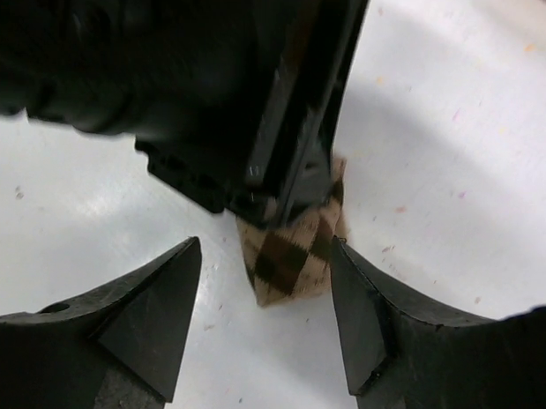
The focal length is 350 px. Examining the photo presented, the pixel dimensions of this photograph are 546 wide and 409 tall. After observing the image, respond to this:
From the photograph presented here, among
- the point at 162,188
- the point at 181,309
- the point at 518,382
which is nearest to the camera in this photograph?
the point at 518,382

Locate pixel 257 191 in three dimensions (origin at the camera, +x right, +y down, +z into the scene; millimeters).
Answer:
(-5, -4, 119)

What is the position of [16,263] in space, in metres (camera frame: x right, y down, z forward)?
(-0.175, 0.040, 0.236)

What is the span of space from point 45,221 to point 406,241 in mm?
245

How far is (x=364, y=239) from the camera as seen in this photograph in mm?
226

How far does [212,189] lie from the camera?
13.2cm

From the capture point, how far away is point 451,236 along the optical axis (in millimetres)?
223

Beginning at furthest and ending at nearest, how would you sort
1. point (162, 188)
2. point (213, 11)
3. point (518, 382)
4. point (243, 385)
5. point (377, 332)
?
point (162, 188)
point (243, 385)
point (213, 11)
point (377, 332)
point (518, 382)

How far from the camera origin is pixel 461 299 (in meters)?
0.216

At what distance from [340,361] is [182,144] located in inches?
6.49

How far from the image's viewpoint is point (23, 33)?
0.211 ft

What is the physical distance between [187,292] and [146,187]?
134mm

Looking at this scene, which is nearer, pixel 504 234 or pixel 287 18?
pixel 287 18

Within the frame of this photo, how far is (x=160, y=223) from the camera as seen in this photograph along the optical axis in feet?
0.771

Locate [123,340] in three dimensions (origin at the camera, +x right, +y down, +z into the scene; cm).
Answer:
(-3.3, 3.0, 7.7)

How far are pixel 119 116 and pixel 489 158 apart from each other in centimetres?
23.3

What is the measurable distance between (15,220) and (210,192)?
0.626ft

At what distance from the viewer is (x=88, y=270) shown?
0.761ft

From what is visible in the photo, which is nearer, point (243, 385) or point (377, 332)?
point (377, 332)

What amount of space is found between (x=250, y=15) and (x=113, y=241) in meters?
0.184

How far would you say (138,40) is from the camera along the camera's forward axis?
0.081 meters

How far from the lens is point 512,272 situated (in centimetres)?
21.7

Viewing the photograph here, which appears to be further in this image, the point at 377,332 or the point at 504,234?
the point at 504,234
